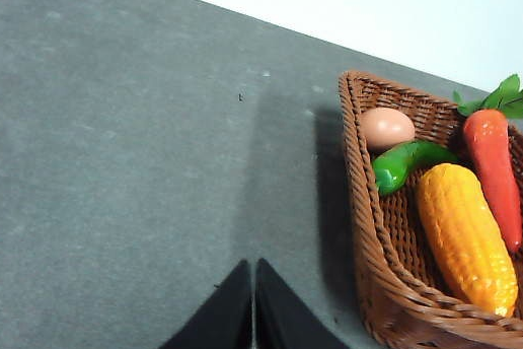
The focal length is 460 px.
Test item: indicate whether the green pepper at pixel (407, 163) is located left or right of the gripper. In the photo, the green pepper at pixel (407, 163) is found to the right of the gripper.
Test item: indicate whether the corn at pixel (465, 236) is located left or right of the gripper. In the photo, the corn at pixel (465, 236) is found to the right of the gripper.
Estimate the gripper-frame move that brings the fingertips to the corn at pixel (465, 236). The hand-frame displacement from the fingertips to the corn at pixel (465, 236) is 135 mm right, 79 mm down and 157 mm forward.
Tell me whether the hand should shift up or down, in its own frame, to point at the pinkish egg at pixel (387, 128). For pointing at the pinkish egg at pixel (387, 128), the required vertical shift in the gripper's frame is down.
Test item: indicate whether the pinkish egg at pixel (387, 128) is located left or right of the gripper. In the photo, the pinkish egg at pixel (387, 128) is found to the right of the gripper.
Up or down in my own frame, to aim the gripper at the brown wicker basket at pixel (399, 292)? In the end effector's frame, pointing straight at the brown wicker basket at pixel (399, 292) requires the gripper to move down.
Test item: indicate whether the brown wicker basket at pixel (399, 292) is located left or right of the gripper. In the photo, the brown wicker basket at pixel (399, 292) is found to the right of the gripper.
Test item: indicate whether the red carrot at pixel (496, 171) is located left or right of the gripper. In the photo, the red carrot at pixel (496, 171) is found to the right of the gripper.
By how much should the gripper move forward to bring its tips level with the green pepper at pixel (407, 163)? Looking down the gripper's axis, the fingertips are behind the green pepper at pixel (407, 163) by 253 mm.
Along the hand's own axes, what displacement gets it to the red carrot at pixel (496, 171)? Measured from the fingertips in the gripper frame, the red carrot at pixel (496, 171) lies 209 mm right, 78 mm down and 267 mm forward.
